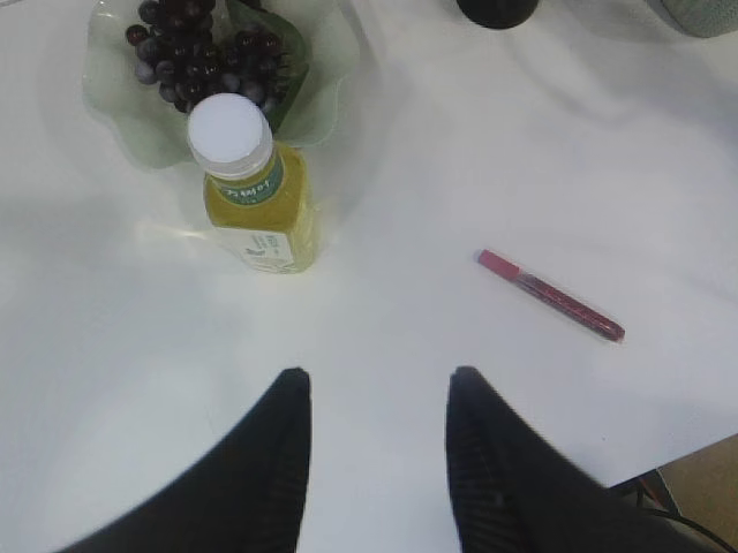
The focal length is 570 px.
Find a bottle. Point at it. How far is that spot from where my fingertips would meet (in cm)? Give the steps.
Where the fingertips would meet: pixel (380, 406), depth ≈ 12.0 cm
Bottle: pixel (260, 210), depth ≈ 33.9 cm
Ahead = object depth - fingertip depth = 33.9 - 12.0 = 21.9 cm
Right of the fingertips ≈ -6.8 cm
Down from the fingertips ≈ -6.0 cm
Total distance = √(ahead² + right² + down²) = √(21.9² + (-6.8)² + (-6.0)²) = 23.7 cm
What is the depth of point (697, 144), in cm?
50.9
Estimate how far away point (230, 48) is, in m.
0.47
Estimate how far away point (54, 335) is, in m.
0.46
